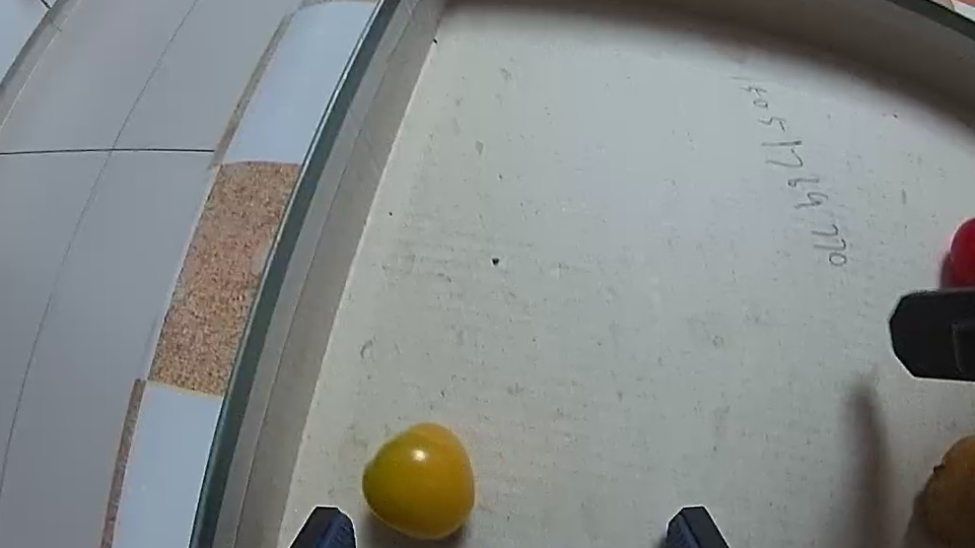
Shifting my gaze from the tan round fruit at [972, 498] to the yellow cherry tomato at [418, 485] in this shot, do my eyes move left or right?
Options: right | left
left

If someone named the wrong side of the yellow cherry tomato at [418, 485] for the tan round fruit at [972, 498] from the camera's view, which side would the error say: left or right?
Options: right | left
left

